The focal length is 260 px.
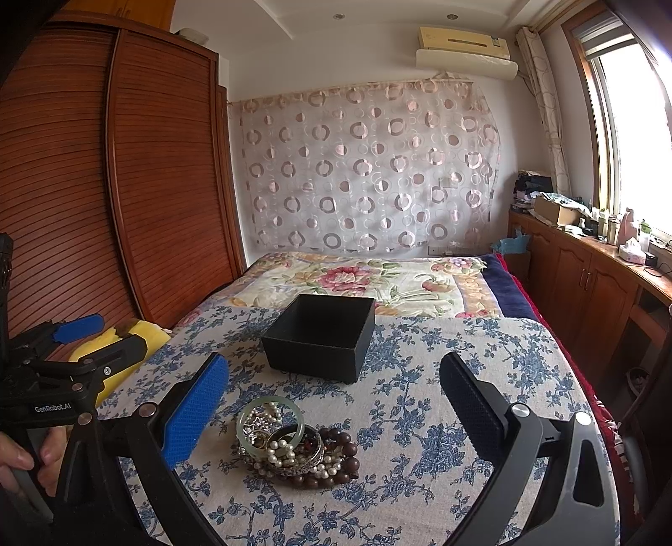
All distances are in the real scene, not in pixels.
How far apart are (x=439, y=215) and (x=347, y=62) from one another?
5.184 feet

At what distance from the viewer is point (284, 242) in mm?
2375

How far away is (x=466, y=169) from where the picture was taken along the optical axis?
5.810 ft

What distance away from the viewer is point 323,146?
195.7 centimetres

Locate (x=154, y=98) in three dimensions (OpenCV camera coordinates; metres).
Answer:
(-0.780, -0.800, 0.688)

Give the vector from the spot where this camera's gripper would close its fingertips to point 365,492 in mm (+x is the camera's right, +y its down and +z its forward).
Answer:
(26, 150, 45)

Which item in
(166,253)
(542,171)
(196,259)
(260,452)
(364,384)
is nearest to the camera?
(260,452)

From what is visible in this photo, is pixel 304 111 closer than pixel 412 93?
No

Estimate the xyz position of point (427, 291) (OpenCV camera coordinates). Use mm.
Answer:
(415, 38, 1107)

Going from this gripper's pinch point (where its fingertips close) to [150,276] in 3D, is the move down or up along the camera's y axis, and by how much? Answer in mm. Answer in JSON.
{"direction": "up", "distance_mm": 62}

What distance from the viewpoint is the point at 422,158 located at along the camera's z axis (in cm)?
183.8

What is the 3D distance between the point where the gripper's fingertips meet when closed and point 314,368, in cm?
20.1

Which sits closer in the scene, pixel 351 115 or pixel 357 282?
pixel 357 282

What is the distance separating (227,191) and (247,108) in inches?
48.46

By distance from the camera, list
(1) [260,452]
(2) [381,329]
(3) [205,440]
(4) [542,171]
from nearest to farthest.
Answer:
1. (1) [260,452]
2. (3) [205,440]
3. (2) [381,329]
4. (4) [542,171]

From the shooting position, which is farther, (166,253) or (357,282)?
(357,282)

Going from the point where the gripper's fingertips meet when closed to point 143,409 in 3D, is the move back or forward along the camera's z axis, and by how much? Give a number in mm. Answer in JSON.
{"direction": "back", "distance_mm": 69}

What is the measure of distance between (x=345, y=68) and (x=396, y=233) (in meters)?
1.557

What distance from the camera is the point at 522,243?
1.511 metres

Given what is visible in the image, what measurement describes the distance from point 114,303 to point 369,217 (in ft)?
6.322

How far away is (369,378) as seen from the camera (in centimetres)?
31.3

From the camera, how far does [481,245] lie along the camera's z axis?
6.463 feet

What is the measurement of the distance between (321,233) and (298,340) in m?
1.960

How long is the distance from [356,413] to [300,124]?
2251mm

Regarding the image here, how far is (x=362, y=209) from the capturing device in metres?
2.119

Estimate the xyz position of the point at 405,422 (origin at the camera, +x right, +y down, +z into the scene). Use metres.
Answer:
(0.077, 0.150, 0.244)

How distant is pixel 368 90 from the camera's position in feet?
5.525
